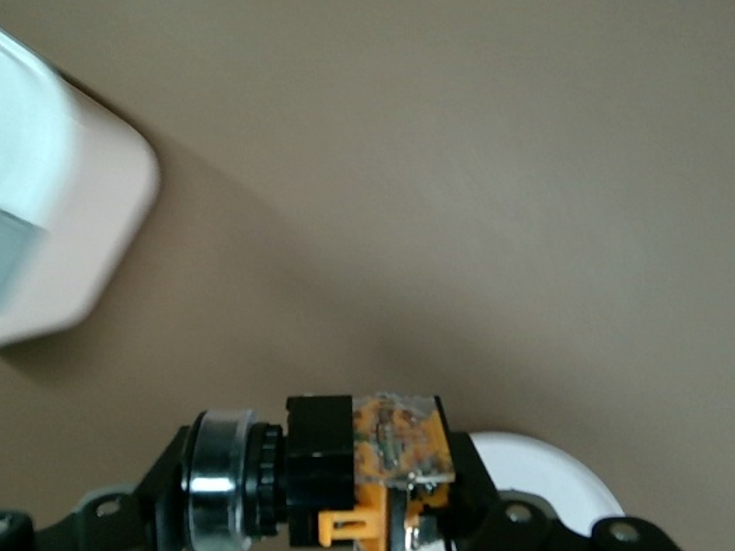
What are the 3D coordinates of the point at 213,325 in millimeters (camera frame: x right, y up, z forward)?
(-130, -43, 461)

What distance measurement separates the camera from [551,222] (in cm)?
40.2

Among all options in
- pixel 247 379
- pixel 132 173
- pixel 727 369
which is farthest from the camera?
pixel 247 379

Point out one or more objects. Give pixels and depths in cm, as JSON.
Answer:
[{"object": "orange switch", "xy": [363, 491], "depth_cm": 12.7}]

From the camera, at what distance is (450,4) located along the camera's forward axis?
415 mm

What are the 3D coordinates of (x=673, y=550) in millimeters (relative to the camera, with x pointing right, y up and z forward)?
(56, -50, 100)

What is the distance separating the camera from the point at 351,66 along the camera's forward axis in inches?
17.01

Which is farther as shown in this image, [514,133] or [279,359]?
[279,359]

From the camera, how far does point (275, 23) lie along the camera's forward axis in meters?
0.445

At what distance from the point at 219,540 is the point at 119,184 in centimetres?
33.9

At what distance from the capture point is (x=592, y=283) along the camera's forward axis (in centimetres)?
39.7

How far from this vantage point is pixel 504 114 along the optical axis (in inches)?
16.06

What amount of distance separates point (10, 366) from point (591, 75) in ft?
1.846

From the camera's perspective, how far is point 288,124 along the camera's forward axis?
0.444 meters

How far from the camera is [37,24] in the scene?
495 millimetres

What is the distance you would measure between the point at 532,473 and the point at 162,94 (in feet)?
1.424

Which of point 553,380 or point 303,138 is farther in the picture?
point 303,138

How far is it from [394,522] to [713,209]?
1.189ft
